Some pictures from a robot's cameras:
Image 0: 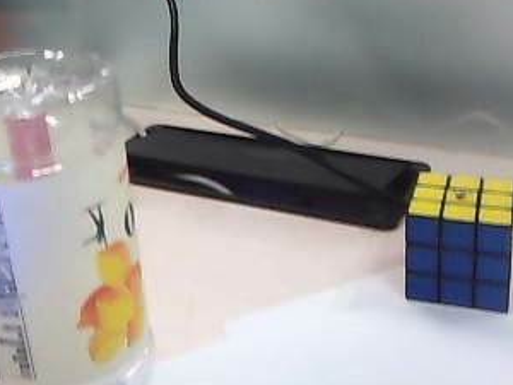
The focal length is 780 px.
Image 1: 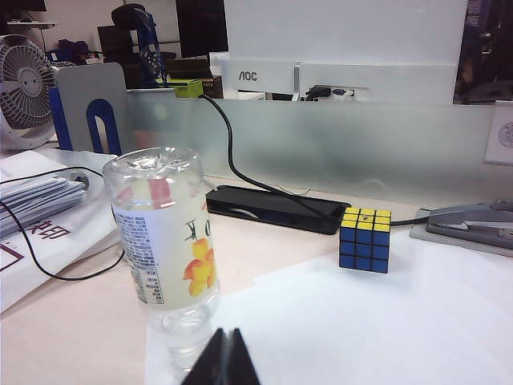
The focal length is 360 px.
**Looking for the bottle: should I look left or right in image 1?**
left

